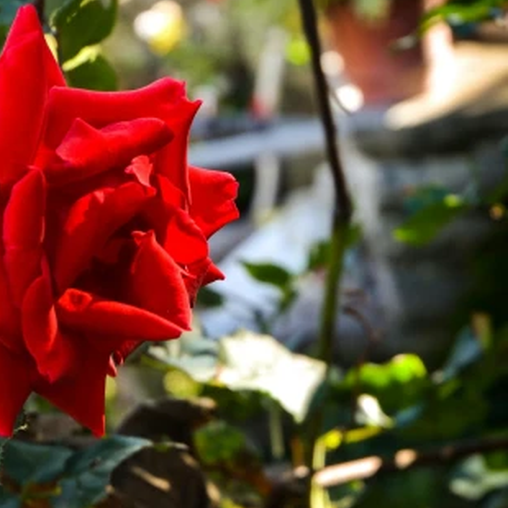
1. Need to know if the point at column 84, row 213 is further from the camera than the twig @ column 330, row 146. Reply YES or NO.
NO
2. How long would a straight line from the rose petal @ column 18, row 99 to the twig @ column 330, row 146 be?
182 mm
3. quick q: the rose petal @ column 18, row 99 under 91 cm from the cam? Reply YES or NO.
YES
